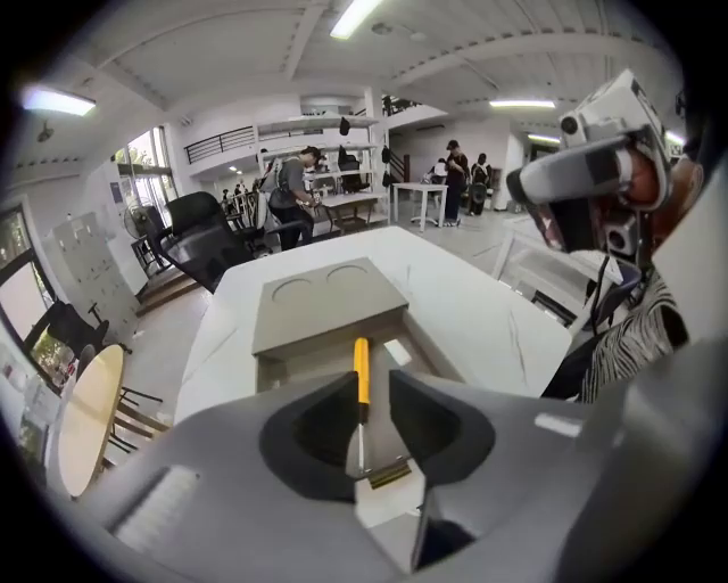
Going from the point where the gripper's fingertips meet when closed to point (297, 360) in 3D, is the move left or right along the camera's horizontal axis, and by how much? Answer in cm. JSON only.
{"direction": "left", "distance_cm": 11.1}

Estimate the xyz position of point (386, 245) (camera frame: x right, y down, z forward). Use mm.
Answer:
(65, -149, 560)

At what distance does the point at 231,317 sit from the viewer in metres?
0.33

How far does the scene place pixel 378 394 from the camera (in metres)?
0.19

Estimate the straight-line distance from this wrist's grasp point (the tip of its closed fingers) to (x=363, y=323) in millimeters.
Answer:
138

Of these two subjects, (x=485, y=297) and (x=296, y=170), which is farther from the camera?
(x=296, y=170)

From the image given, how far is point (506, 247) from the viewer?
717 mm

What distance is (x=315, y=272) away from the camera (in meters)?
0.35

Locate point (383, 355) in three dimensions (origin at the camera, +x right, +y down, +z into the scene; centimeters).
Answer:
(2.5, 9.5, 23.8)

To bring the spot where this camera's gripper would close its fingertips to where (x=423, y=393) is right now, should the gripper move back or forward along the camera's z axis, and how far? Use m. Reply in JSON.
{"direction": "back", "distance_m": 0.041}

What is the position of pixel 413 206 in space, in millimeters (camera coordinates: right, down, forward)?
(1168, -2081, 3955)

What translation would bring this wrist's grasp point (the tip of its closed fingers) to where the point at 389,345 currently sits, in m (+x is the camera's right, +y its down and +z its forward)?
(0.027, 0.030, 0.141)

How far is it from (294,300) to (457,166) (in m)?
3.47

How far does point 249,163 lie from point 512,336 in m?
8.02

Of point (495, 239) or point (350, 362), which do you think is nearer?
point (350, 362)

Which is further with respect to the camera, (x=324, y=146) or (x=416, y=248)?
(x=324, y=146)

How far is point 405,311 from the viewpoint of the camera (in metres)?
0.26

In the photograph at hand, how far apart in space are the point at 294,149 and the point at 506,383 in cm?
274.9

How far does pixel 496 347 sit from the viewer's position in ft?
0.75

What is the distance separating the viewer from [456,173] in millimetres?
2466

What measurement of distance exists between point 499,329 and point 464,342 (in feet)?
0.26

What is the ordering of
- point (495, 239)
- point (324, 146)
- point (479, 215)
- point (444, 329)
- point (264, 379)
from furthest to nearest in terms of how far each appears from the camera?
point (479, 215)
point (495, 239)
point (324, 146)
point (444, 329)
point (264, 379)

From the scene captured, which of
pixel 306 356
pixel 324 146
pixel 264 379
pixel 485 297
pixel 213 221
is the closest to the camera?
pixel 264 379

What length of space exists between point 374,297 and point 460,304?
0.577ft

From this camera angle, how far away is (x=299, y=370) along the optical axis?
0.732 ft

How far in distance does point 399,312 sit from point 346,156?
2.89 meters

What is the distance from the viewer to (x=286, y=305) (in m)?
0.27
